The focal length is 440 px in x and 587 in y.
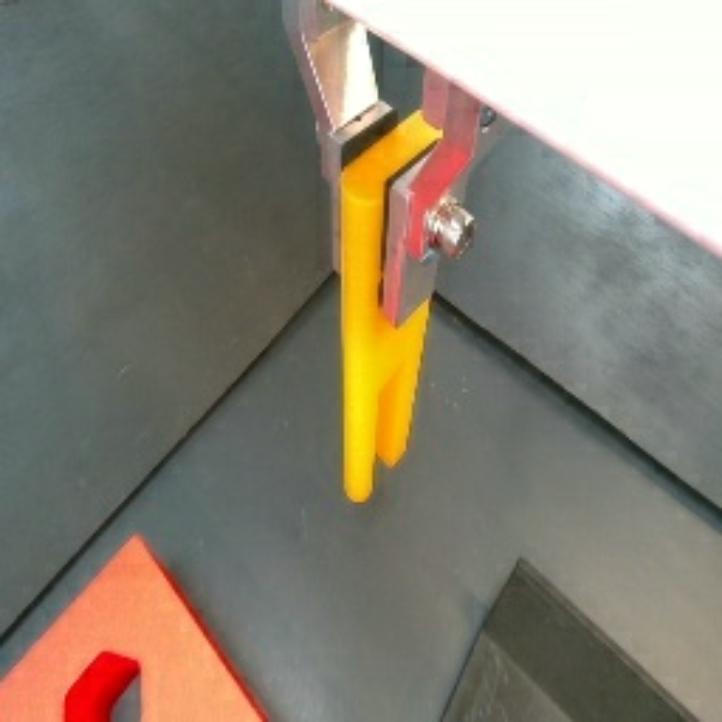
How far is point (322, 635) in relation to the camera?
258 mm

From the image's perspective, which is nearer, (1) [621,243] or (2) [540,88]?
(2) [540,88]

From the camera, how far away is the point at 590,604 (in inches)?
10.62

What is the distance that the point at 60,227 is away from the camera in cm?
25.7

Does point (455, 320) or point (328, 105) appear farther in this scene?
point (455, 320)

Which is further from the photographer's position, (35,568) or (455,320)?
(455,320)

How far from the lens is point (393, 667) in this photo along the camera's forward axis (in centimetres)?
25.2

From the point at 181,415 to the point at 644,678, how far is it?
290mm

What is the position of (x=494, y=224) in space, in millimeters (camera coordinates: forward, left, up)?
(345, -111, 82)

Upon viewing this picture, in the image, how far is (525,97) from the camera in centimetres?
7.2

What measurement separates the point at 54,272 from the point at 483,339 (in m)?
0.30

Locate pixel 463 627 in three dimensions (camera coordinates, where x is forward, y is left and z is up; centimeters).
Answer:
(26.2, -6.6, -11.8)

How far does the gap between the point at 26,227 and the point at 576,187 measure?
1.172ft

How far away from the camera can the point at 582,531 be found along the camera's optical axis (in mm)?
290

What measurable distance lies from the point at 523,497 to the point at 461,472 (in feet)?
0.14

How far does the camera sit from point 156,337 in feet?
0.95

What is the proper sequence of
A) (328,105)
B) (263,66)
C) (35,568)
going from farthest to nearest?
1. (263,66)
2. (35,568)
3. (328,105)

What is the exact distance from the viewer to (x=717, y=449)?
288mm

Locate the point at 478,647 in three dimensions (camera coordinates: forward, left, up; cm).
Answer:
(25.1, -7.2, -12.2)

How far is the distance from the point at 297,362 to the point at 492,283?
0.522 ft

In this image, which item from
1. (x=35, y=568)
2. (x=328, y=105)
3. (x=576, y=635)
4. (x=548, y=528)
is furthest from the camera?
(x=548, y=528)

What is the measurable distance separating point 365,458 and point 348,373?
0.05 metres

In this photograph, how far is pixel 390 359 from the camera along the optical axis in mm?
178
